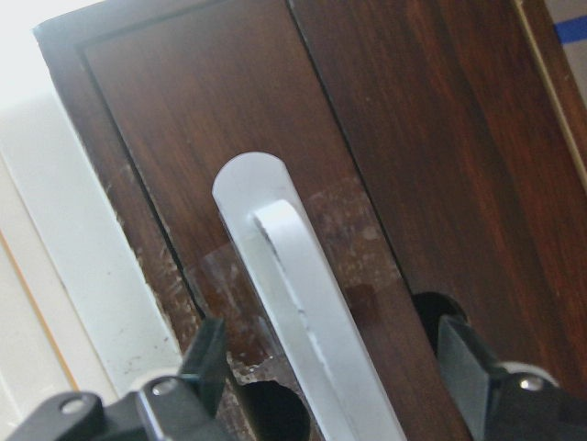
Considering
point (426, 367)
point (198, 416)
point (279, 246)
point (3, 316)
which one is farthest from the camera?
point (426, 367)

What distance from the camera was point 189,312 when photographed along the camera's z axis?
0.160m

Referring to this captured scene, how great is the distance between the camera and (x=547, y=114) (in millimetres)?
192

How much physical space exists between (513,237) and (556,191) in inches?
1.18

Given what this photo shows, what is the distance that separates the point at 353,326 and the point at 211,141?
86 millimetres

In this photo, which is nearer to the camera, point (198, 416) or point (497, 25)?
point (198, 416)

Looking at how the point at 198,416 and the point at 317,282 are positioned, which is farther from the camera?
the point at 317,282

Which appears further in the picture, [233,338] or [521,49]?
[521,49]

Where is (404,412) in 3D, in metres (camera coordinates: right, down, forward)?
(0.043, 0.080, 0.177)

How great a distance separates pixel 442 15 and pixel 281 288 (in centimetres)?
13.4

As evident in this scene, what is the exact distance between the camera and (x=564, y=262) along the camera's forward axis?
193 mm

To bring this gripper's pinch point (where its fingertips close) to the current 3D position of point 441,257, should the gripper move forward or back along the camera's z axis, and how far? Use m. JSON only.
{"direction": "forward", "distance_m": 0.023}

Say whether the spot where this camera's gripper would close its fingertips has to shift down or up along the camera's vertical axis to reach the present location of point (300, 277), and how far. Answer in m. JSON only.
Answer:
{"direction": "up", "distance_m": 0.020}

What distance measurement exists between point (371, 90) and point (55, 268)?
0.463 ft

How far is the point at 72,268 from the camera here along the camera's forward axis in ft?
0.523

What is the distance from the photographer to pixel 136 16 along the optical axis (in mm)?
158

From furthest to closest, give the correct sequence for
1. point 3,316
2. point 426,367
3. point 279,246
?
point 426,367, point 3,316, point 279,246

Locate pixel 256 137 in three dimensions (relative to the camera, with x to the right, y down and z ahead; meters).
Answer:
(-0.017, -0.032, 0.167)

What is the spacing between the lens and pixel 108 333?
0.162 metres

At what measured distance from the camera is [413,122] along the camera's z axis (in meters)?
0.181

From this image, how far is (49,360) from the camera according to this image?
158 millimetres

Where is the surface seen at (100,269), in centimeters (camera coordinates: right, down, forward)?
(-7.5, 1.9, 16.1)

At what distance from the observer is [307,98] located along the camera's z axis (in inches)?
6.75

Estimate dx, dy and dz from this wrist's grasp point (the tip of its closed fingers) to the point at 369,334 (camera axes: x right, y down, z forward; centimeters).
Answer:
(1.6, 0.9, 1.6)

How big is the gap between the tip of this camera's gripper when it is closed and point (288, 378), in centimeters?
3.0

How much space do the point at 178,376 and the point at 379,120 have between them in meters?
0.124

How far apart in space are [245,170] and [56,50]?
0.261 ft
